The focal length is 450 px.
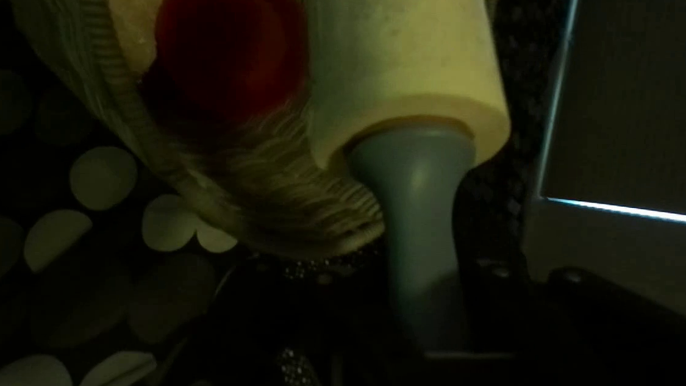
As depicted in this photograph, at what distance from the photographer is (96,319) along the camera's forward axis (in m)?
0.386

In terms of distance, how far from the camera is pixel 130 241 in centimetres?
40.0

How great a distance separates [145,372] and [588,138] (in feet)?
3.523

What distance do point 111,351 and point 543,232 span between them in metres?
1.068

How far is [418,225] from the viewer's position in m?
0.122

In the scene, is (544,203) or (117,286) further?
(544,203)

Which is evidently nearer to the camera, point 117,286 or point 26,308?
point 26,308

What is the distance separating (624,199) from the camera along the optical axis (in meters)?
1.039

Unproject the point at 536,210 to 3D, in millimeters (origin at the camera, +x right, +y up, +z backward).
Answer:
(512, -47, -1190)

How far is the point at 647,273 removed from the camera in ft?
3.290

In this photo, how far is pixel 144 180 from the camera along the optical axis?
0.403 metres

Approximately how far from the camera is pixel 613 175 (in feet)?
3.458

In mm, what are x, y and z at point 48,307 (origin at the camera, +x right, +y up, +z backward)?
(-240, -94, -359)

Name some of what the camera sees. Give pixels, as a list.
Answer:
- white cylindrical paper lint roller [407, 63]

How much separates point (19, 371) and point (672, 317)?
430 mm

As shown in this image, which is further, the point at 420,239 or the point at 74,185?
the point at 74,185

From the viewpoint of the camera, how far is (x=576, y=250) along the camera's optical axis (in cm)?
111.7

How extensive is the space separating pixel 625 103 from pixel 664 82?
0.267ft
